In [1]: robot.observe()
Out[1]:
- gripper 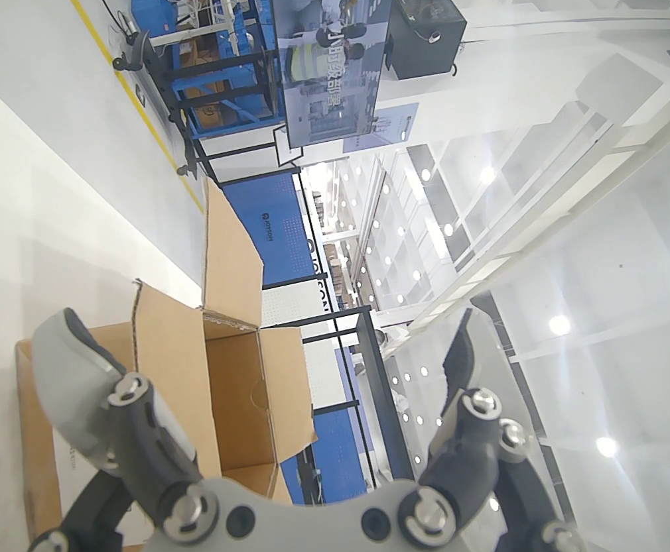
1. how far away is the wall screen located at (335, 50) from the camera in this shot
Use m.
2.35
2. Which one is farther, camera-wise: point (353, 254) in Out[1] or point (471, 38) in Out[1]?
point (353, 254) in Out[1]
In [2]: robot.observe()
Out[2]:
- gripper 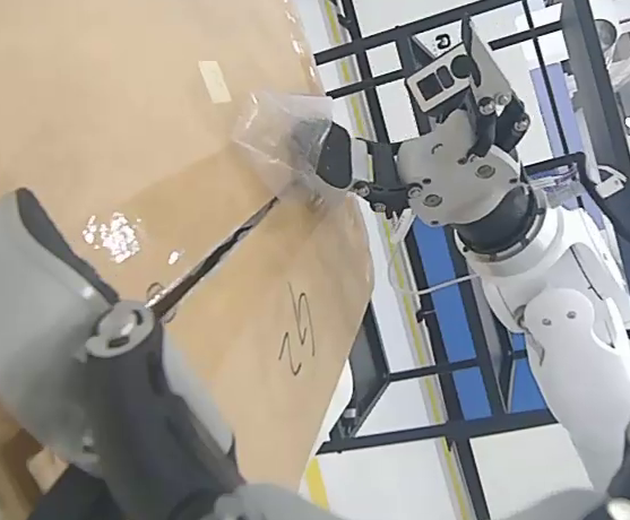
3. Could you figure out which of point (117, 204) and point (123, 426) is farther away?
point (117, 204)
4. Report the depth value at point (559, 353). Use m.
0.39
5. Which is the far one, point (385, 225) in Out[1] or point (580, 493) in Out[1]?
point (385, 225) in Out[1]
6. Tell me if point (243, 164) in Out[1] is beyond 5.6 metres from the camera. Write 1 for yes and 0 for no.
0
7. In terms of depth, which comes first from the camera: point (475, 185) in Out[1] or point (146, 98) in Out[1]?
point (146, 98) in Out[1]
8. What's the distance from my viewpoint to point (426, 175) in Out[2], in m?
0.32
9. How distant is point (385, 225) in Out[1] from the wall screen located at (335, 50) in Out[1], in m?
4.84
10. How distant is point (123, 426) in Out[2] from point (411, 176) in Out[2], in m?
0.27
